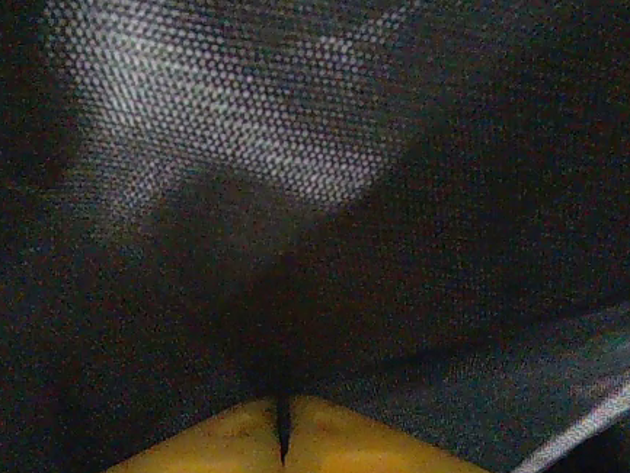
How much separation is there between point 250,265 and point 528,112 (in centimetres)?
5.0

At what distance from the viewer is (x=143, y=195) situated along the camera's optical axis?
0.086m

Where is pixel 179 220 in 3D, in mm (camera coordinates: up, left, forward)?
(3, 21, 89)

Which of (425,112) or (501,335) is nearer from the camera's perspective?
(425,112)

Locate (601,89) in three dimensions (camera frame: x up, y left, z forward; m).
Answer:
(0.022, -0.043, 0.088)

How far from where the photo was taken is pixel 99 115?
7.8 cm

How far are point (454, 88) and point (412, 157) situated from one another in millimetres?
12

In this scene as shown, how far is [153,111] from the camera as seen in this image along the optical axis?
7.9 cm

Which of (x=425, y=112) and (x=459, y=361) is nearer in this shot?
(x=425, y=112)

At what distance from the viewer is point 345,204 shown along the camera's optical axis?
0.091m

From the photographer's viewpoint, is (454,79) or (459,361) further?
(459,361)

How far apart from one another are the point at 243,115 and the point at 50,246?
0.122 feet

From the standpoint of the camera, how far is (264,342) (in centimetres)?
10.1

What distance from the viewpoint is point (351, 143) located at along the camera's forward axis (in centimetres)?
8.6

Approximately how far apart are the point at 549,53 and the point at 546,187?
0.022 meters

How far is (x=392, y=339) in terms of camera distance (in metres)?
0.105

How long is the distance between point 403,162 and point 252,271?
3.0 centimetres

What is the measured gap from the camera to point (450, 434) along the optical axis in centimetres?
11.1

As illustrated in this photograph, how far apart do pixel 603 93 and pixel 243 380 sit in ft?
0.249

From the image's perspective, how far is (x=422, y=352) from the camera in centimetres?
10.7

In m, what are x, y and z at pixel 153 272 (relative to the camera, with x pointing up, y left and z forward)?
(-0.006, 0.027, 0.093)
